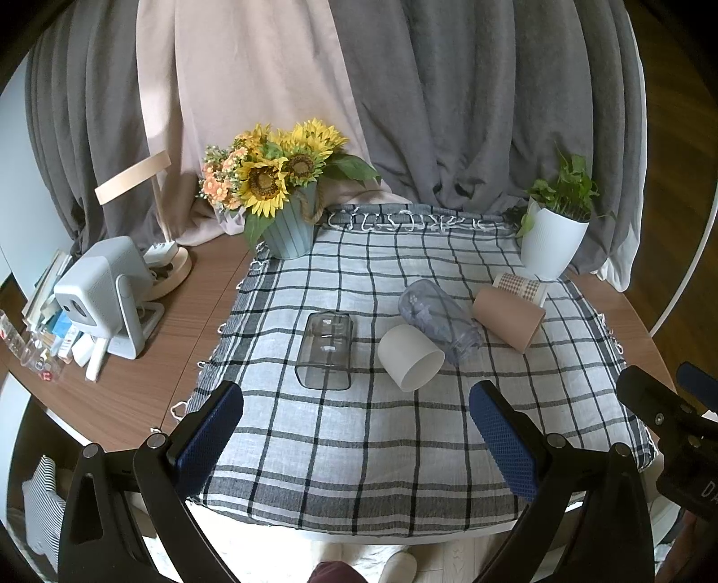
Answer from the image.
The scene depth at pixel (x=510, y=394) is 320 millimeters.
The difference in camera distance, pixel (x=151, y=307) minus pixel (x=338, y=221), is -168 millimeters.
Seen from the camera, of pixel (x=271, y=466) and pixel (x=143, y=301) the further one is pixel (x=143, y=301).
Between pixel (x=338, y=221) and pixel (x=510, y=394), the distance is 519 millimeters.
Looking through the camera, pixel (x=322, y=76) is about 405 millimeters away.
